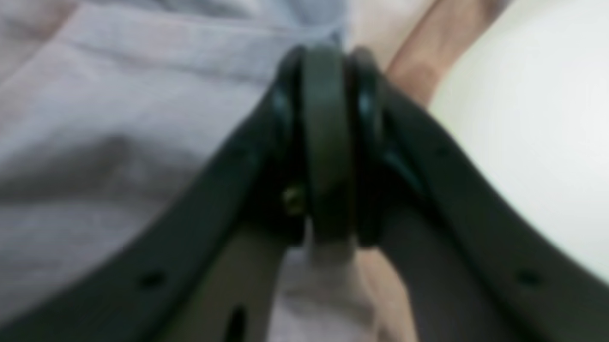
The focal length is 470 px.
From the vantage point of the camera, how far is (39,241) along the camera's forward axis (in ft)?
0.521

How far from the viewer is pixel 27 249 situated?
159 millimetres

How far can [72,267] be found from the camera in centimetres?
15.8

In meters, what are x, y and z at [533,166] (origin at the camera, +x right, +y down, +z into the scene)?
(0.088, -0.002, 0.174)

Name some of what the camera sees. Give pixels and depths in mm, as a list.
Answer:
- t-shirt (76, 66): 158 mm

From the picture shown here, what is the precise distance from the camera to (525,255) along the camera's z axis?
2.39 inches

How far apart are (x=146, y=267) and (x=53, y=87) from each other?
0.119 meters

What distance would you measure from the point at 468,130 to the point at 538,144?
2.8 centimetres

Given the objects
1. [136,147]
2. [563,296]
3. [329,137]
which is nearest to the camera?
[563,296]

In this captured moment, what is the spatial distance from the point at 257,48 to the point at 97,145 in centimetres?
5.8

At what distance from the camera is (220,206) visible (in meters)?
0.073

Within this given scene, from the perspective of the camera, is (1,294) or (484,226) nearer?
(484,226)

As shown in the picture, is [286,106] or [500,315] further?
[286,106]

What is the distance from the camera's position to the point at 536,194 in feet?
0.574

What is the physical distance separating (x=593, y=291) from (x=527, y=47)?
5.59 inches

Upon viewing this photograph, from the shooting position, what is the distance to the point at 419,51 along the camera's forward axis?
15.1 cm

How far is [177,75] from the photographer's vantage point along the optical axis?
15.5 centimetres

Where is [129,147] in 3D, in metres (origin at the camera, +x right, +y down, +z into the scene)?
(-0.053, -0.008, 0.151)
